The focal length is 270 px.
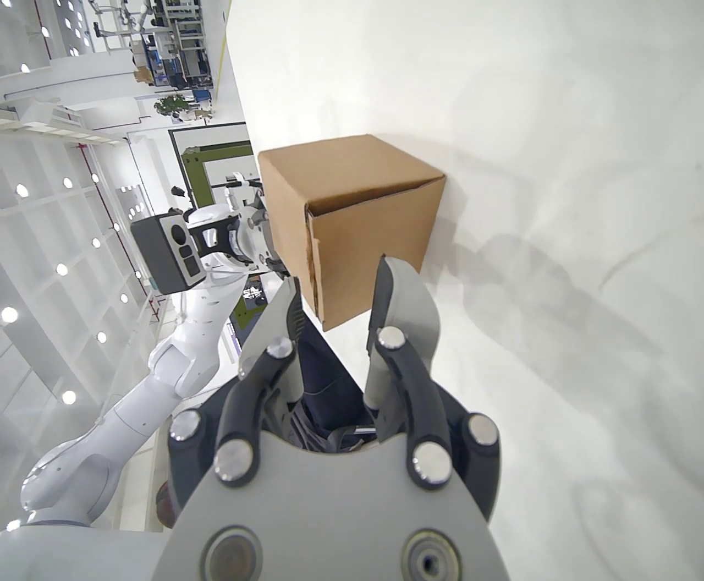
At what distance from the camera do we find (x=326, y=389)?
0.765 meters

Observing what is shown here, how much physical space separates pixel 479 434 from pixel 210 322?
0.438 m

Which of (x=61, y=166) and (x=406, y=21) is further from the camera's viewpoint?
(x=61, y=166)

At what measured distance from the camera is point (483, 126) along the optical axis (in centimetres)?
10.9

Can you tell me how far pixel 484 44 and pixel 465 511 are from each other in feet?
0.496

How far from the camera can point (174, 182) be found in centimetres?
573.5

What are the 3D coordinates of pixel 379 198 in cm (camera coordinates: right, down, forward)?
(1.9, -3.8, 12.5)

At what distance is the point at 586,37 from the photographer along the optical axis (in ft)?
0.218

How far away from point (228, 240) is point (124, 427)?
424 mm

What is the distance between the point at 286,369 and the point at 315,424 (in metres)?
0.899

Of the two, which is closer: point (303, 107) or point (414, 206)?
point (414, 206)

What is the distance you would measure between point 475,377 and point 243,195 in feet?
1.007

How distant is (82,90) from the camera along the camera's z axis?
14.354 feet

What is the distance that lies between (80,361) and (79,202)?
3.494 metres

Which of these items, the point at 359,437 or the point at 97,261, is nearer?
the point at 359,437

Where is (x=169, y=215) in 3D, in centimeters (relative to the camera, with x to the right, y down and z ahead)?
(-14.2, -5.2, 21.3)

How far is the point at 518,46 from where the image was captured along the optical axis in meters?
0.085

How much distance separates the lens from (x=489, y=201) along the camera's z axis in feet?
0.387

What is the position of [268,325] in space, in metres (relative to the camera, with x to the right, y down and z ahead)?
(-0.027, 0.018, 0.098)

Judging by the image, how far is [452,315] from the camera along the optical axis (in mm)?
168

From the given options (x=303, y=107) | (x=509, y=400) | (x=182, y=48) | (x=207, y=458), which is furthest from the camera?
(x=182, y=48)

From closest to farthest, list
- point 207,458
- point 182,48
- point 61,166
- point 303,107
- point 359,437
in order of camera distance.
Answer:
point 207,458
point 303,107
point 359,437
point 182,48
point 61,166

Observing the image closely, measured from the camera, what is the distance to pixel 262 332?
96 mm
